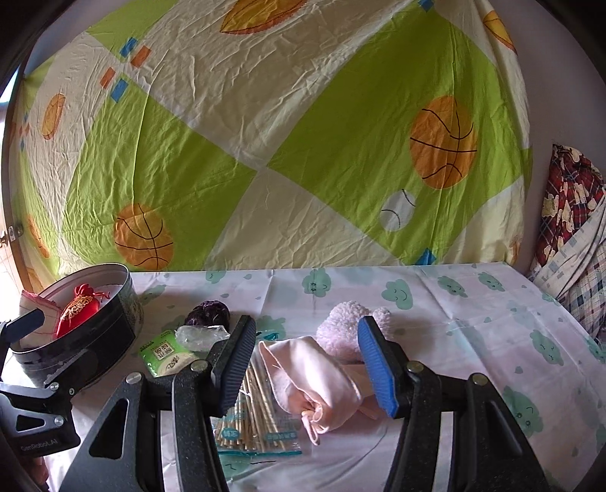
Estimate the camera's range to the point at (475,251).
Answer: 37.1 cm or so.
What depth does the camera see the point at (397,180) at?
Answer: Close to 33.1 cm.
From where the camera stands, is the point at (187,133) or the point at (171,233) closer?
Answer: The point at (187,133), I think.
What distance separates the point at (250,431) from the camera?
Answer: That's 13.3 cm.
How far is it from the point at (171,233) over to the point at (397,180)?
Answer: Around 39.1 cm.
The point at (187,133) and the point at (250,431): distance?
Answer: Just about 37.2 cm.
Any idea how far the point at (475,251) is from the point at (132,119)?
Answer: Somewhere around 67.3 cm.
